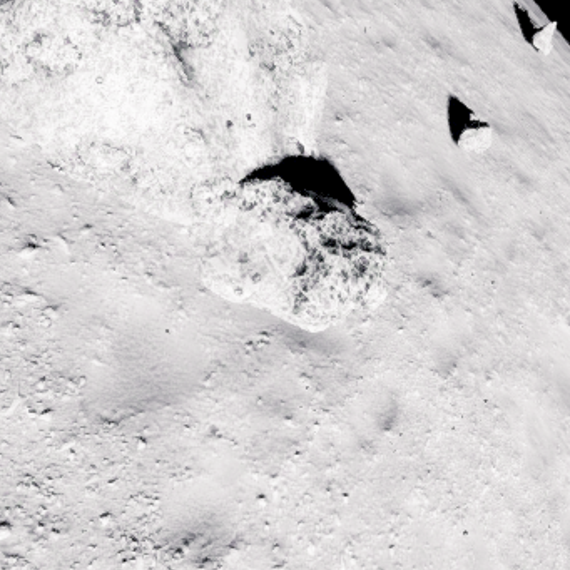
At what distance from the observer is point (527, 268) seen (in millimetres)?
9019

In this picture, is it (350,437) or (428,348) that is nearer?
(350,437)

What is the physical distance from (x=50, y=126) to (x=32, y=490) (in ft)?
8.96

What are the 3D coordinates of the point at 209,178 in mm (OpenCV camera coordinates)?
(-674, -1008, 4932)

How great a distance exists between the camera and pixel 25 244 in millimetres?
4276

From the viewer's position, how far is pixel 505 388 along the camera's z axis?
755 cm

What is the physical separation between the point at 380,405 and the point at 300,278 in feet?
5.94

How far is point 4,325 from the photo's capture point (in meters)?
4.02

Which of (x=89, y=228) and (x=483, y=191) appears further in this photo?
(x=483, y=191)

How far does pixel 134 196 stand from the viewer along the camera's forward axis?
4883 mm

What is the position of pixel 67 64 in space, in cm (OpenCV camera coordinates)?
(-166, -172, 414)

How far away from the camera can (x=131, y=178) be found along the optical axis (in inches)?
188

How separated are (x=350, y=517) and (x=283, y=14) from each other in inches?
214

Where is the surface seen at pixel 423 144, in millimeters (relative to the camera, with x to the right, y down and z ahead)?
(2236, -2262, 8192)

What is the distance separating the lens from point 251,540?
4.68m

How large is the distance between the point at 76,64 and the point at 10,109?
72 centimetres

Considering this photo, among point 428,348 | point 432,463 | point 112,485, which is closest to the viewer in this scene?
point 112,485

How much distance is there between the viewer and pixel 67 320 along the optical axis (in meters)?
4.29

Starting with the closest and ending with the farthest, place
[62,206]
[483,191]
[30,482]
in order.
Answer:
1. [30,482]
2. [62,206]
3. [483,191]

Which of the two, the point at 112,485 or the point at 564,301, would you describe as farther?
the point at 564,301

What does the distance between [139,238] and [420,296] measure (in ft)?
12.5

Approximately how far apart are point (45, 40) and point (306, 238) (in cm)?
274

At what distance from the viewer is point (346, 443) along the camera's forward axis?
5572 millimetres
